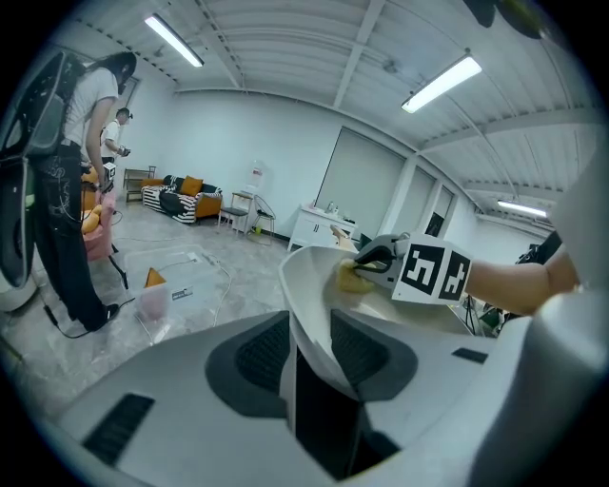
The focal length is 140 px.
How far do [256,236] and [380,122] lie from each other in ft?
10.426

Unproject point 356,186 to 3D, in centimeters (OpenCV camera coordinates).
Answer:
(97.0, -110.1, 267.1)

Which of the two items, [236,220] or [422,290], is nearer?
[422,290]

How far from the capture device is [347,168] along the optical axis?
2.566 m

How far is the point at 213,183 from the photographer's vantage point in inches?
96.42

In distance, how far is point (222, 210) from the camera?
2001 millimetres

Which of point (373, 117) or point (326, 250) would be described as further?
point (373, 117)

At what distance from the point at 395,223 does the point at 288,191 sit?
2357 mm

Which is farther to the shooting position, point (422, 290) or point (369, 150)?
point (369, 150)

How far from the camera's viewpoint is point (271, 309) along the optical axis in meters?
1.150

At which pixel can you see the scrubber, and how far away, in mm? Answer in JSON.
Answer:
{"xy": [352, 279], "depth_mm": 292}

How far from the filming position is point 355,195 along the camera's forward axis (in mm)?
2718

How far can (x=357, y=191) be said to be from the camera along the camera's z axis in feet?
8.844

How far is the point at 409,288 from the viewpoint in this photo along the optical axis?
144mm

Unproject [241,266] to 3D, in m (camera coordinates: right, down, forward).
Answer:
(-0.756, 0.282, 1.541)

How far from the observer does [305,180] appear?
2.547 meters

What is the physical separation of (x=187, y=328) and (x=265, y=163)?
2.666m

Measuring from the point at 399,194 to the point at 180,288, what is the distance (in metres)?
3.556
